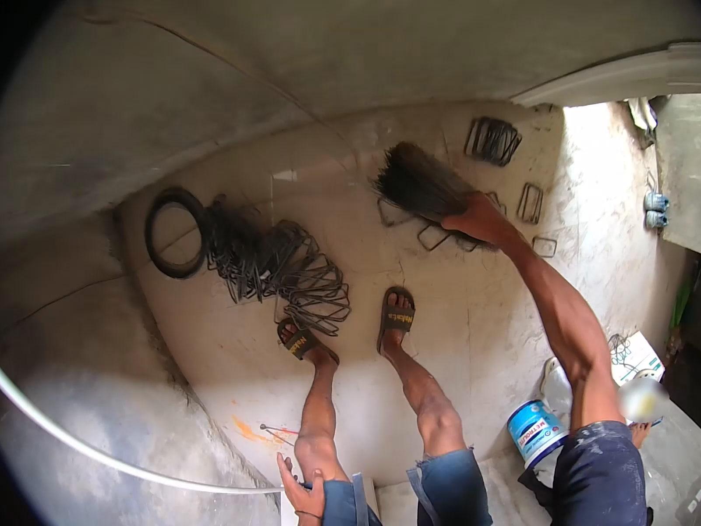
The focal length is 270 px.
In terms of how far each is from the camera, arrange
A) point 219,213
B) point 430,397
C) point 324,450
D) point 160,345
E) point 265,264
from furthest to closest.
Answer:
point 160,345 → point 265,264 → point 219,213 → point 430,397 → point 324,450

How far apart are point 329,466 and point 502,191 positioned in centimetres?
97.4

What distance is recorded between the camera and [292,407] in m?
1.069

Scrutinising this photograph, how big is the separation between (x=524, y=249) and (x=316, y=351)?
0.751 m

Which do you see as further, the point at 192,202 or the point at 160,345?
the point at 160,345

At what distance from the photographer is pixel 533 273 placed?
1.023 ft

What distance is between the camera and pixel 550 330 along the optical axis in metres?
0.281

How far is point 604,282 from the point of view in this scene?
93.1 centimetres

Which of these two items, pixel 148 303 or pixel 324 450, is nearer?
pixel 324 450

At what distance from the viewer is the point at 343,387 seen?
40.62 inches

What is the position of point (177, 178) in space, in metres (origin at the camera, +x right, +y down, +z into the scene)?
(-0.602, -0.289, 0.752)

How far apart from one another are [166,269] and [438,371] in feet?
3.825

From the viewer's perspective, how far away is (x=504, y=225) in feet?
1.193

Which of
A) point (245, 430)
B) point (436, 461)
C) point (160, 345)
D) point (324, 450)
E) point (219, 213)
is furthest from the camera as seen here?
point (245, 430)

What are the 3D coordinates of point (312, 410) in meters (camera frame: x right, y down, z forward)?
(-0.113, 0.400, 0.654)

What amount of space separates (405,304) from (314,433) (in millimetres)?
519

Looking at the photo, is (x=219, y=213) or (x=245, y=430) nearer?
(x=219, y=213)

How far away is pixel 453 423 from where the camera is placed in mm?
457

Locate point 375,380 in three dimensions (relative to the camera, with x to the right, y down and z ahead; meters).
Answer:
(0.090, 0.458, 0.984)

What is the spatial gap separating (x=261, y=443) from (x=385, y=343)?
3.287 feet

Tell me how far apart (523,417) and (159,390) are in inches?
69.51

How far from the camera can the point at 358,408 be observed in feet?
3.424

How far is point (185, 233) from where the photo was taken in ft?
2.683
